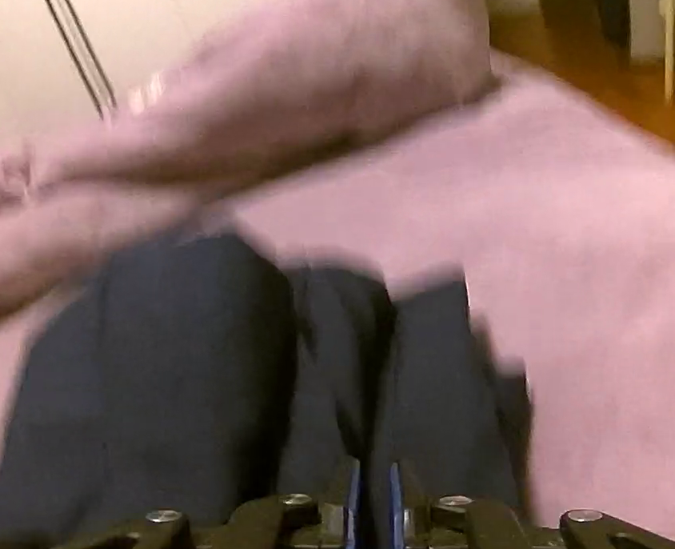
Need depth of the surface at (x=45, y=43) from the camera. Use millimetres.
About 1995 millimetres.
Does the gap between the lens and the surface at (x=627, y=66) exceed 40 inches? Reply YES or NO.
YES.
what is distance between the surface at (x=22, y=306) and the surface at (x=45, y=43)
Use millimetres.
About 1680 millimetres apart.
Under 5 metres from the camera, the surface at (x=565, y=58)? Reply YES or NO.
YES.
